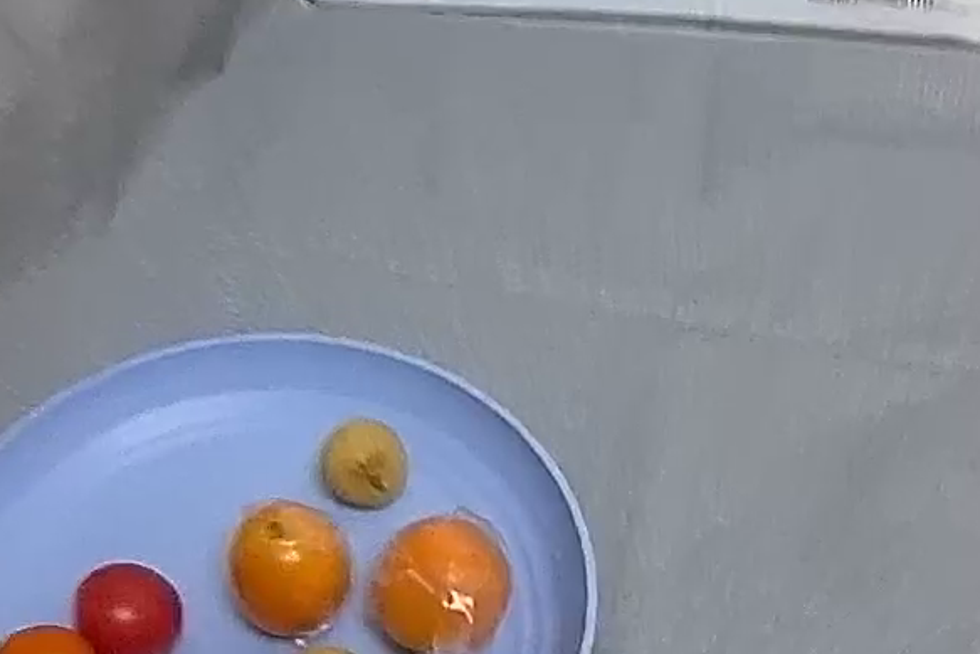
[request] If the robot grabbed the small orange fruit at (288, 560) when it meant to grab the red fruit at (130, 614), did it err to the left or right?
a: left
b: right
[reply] b
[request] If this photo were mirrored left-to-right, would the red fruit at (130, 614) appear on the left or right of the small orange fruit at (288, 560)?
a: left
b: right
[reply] b
